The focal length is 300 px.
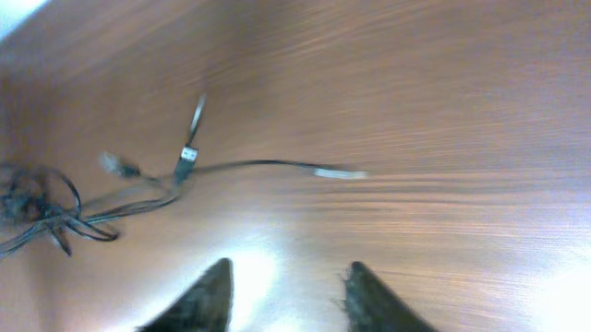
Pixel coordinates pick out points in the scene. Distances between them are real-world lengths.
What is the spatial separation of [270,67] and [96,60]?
359 mm

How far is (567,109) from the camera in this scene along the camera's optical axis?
224mm

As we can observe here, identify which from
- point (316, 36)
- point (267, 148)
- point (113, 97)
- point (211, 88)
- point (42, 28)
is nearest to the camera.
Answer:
point (316, 36)

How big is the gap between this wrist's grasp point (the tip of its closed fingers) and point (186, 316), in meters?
0.04

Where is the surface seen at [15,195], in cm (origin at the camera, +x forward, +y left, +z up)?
(76.5, 71.5, -7.9)

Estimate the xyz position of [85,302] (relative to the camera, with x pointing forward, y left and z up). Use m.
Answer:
(0.658, 0.460, -0.304)

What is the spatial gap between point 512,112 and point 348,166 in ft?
0.48

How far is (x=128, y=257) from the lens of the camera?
1.796ft

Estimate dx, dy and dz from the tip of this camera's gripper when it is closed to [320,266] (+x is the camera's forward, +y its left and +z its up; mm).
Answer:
(254, -33, -84)

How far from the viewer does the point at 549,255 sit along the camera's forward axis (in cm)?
24.2

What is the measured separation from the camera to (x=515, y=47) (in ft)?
0.77

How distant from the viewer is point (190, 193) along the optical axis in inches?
17.34

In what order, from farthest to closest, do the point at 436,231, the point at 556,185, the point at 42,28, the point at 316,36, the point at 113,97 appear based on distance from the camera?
the point at 42,28 → the point at 113,97 → the point at 316,36 → the point at 436,231 → the point at 556,185

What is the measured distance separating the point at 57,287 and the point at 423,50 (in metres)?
0.91

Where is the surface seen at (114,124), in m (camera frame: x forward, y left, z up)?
(0.511, 0.307, 0.069)

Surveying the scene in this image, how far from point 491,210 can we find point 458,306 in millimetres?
99

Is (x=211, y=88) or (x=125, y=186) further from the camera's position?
(x=125, y=186)

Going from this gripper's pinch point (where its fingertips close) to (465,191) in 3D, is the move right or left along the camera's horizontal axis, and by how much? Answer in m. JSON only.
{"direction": "right", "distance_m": 0.154}

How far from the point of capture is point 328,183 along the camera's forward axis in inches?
13.00

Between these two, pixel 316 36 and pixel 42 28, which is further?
pixel 42 28

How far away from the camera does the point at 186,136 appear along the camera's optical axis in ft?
1.40

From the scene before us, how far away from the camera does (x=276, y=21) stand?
333 mm

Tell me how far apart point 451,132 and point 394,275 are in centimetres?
15.3

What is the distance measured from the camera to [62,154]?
0.62 m

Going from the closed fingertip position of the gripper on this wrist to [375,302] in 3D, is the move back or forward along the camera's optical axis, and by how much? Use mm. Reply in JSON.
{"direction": "back", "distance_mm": 29}

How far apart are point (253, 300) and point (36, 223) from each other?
0.66 m

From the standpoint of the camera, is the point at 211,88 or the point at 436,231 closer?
the point at 436,231
